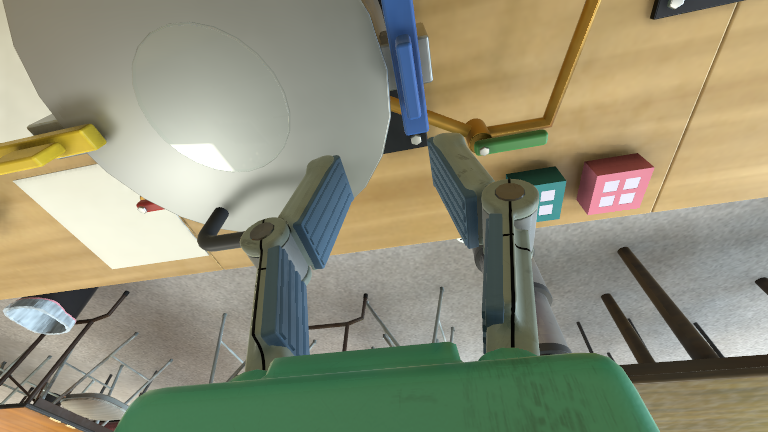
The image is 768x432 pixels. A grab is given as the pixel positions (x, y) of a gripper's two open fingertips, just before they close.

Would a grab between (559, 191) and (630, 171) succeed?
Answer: No

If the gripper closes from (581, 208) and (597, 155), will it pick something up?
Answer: Yes

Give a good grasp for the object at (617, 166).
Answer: [[575, 206], [614, 153]]

